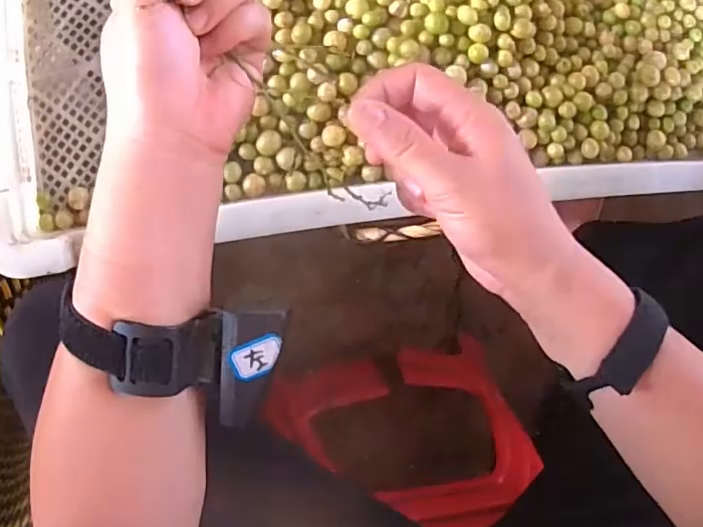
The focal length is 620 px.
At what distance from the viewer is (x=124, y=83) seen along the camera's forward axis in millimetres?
254

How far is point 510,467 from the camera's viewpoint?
635 mm

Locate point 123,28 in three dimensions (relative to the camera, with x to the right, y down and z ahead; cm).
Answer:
(-10.0, -10.7, 24.9)

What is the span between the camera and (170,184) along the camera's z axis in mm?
267

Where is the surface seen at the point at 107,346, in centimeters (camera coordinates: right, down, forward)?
(-11.4, 3.8, 27.3)

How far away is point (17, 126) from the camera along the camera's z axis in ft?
1.33

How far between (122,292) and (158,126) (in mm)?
77

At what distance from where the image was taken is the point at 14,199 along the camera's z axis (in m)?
0.39

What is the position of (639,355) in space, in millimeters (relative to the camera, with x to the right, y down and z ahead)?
(142, 43, 278)

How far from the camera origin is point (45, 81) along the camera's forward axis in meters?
0.42

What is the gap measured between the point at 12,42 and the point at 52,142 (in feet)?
0.29

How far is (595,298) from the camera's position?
0.28 metres

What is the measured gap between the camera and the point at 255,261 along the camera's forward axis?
0.91 m

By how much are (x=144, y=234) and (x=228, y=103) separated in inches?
2.82

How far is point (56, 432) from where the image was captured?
28.2 cm
